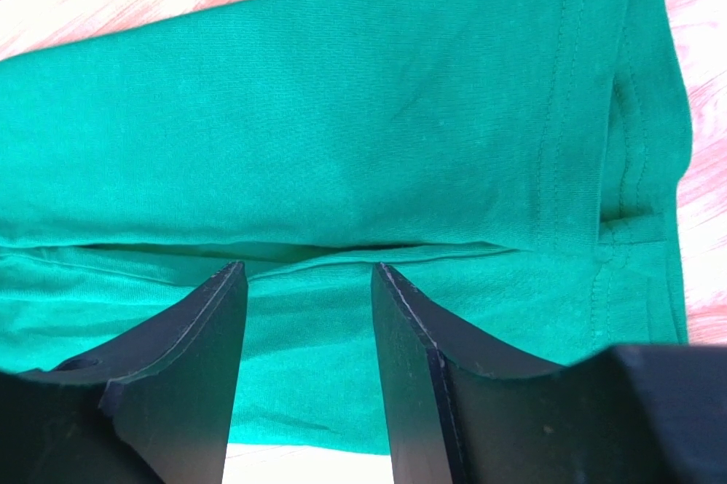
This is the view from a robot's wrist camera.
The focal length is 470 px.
the green fabric near x=417, y=113 depth (from camera) (cm) ... 19.6
the green fabric near x=417, y=113 left/right of gripper ... right
